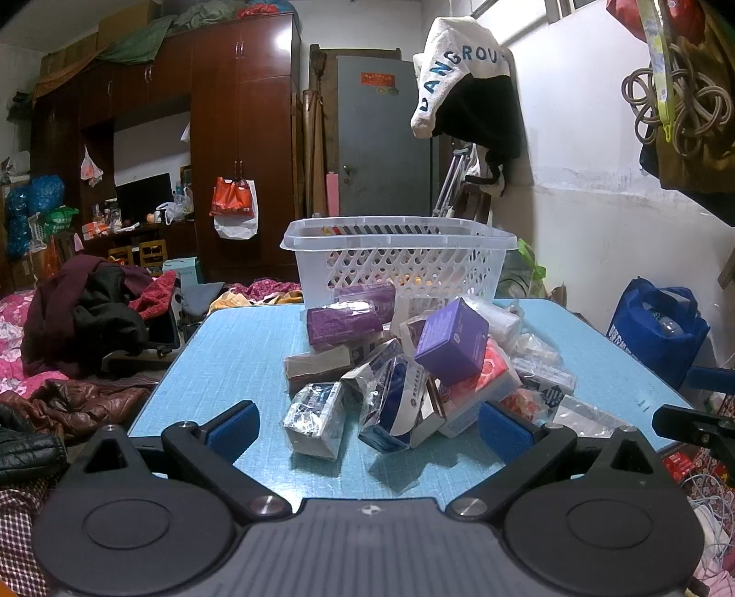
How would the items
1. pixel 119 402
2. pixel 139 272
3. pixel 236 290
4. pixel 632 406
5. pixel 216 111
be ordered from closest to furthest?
pixel 632 406, pixel 119 402, pixel 139 272, pixel 236 290, pixel 216 111

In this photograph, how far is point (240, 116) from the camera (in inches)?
78.40

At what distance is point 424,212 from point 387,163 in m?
0.518

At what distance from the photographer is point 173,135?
2367 mm

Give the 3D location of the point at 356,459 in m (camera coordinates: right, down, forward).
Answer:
(-0.008, 0.098, 0.240)

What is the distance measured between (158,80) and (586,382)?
3.048 m

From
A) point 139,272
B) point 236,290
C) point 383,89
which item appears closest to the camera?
point 139,272

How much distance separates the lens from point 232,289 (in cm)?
135.0

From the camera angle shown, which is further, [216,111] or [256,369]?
[216,111]

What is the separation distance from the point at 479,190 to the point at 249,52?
1.936 m

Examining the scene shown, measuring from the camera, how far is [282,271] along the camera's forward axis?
98.22 inches

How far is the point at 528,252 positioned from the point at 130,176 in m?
3.371

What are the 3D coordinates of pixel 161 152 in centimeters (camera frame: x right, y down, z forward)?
(-187.6, -159.2, 241.6)

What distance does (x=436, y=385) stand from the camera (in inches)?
10.56

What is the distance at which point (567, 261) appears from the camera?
1.037 metres

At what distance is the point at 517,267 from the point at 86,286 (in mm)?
1429

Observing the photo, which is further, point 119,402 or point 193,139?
point 193,139

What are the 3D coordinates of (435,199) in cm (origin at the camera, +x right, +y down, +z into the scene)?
(57.3, -107.5, 271.4)

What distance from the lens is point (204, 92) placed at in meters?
1.862

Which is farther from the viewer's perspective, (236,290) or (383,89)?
(383,89)

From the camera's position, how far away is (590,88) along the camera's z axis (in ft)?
2.318

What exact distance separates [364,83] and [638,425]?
2.859 m

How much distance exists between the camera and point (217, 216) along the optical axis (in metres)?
2.233
